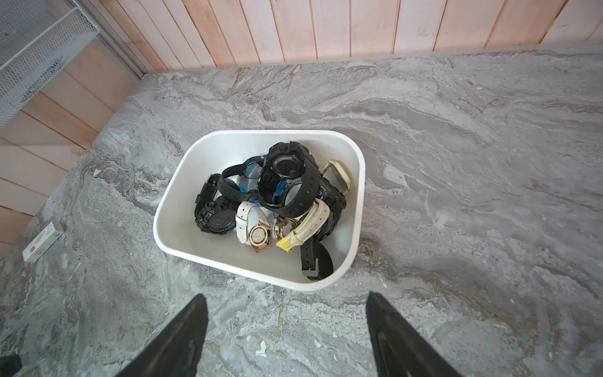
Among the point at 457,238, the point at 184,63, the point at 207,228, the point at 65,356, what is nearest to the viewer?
the point at 457,238

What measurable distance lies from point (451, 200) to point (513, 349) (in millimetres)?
130

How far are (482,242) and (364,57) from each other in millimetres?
330

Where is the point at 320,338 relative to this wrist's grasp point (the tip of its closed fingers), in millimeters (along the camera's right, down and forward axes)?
(32, 97, 124)

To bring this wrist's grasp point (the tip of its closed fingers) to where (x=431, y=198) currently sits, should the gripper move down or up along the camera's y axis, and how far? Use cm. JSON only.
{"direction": "up", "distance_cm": 3.7}

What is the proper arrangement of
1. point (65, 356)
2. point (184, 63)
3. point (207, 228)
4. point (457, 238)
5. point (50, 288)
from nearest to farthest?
point (457, 238), point (207, 228), point (65, 356), point (50, 288), point (184, 63)

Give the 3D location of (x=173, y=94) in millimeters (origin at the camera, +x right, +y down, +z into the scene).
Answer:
(-288, -212, 527)

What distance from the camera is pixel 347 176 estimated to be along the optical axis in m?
0.26

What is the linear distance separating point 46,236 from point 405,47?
0.73 m

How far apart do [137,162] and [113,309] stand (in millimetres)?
263

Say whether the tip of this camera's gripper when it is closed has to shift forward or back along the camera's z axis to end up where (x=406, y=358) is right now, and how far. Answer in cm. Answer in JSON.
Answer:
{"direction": "back", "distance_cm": 3.0}

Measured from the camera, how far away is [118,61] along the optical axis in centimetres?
57.4

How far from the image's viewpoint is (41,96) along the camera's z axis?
470 millimetres

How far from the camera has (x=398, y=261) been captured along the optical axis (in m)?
0.23

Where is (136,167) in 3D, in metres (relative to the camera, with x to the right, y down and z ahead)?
(-0.317, -0.036, 0.437)

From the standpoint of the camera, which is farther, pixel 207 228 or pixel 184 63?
pixel 184 63

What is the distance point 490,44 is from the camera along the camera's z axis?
1.079 feet

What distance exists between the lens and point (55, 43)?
44.4 cm

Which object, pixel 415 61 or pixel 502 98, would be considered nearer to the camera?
pixel 502 98

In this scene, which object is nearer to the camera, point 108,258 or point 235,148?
point 235,148

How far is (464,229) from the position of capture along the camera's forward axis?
0.736 ft

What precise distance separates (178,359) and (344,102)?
360mm

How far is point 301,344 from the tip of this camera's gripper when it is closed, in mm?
165

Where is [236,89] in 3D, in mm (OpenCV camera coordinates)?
(-113, -194, 458)

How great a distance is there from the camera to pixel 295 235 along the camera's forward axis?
0.21 meters

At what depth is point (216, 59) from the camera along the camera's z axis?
1.717 ft

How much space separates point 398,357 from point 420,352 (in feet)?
0.04
